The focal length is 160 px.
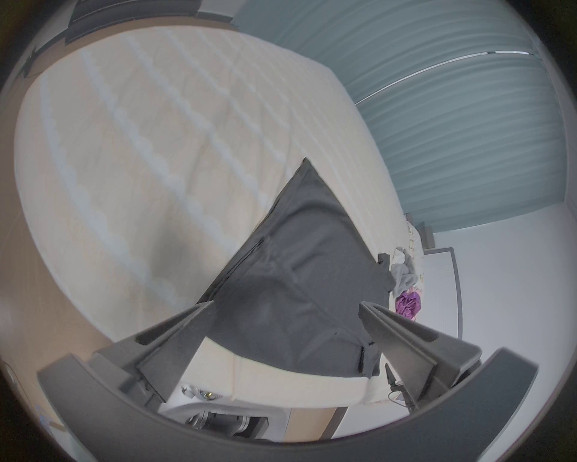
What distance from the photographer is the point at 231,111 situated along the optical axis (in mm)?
187

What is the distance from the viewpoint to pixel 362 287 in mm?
364

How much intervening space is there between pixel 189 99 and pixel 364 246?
0.463 m

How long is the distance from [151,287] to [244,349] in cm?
11.7

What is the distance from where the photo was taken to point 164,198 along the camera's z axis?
0.121 meters

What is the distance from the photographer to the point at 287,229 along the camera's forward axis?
0.221 metres

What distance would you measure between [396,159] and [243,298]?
68.08 inches

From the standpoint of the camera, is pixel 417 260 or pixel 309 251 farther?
pixel 417 260

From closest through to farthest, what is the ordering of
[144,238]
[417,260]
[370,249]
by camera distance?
[144,238]
[370,249]
[417,260]

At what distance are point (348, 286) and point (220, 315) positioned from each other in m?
0.267

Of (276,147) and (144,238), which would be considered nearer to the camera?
(144,238)

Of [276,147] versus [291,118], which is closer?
[276,147]

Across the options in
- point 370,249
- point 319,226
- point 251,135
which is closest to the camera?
point 251,135

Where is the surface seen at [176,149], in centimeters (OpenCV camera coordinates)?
(-11.7, -8.6, 13.2)

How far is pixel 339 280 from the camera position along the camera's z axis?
0.292m

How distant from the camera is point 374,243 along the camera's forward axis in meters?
0.483

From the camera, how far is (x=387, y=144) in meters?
1.200

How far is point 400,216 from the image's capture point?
3.409 ft

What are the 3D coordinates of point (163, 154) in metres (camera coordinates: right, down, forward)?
(-0.125, -0.077, 0.122)

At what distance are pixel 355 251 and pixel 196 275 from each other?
33.9cm

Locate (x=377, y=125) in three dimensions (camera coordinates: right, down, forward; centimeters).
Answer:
(81.1, -94.4, 112.4)

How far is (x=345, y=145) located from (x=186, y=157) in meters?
0.491

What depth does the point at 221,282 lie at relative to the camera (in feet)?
0.479
